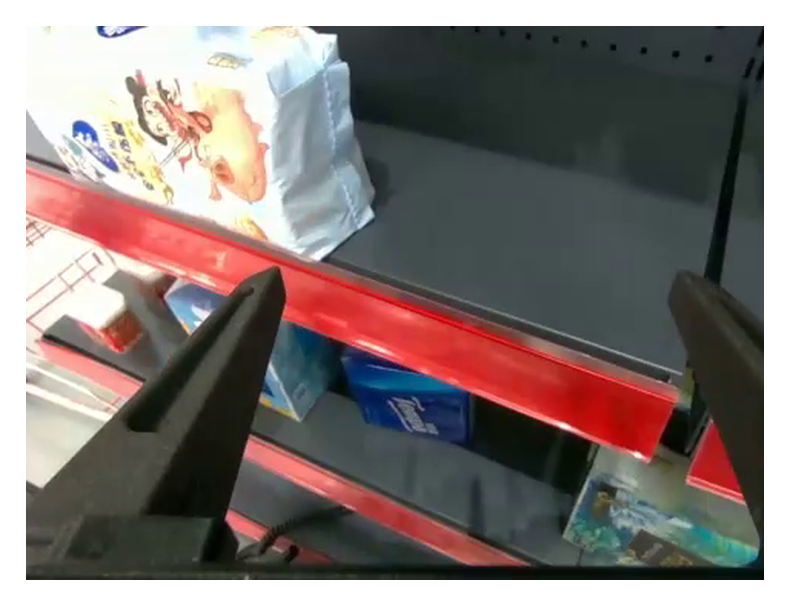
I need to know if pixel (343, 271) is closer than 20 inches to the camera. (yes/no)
yes
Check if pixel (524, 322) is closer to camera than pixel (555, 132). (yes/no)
yes
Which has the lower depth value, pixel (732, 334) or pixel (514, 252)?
pixel (732, 334)
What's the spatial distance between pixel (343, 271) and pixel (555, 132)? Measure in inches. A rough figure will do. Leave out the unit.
7
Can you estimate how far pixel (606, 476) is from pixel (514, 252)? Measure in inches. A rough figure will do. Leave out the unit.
9
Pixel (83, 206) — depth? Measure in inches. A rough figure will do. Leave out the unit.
14
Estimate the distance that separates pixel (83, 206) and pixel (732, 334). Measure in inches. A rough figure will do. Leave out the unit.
16
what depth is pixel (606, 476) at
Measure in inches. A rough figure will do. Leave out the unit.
16
